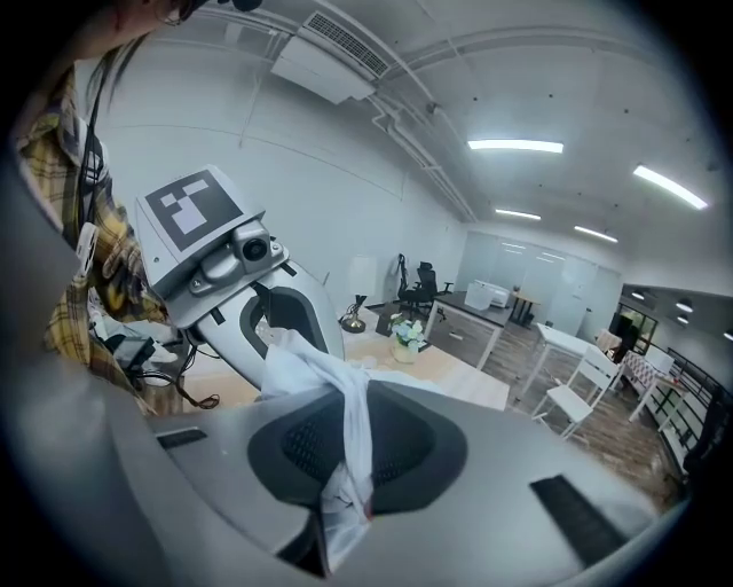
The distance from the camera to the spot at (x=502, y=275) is 4532 millimeters.
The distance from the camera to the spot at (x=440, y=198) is 3792 millimeters.
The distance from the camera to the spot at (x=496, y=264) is 4660 millimeters.
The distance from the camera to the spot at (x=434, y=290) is 3525 millimeters.
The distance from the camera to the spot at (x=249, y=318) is 105 millimeters.
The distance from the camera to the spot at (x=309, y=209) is 1872 millimeters.
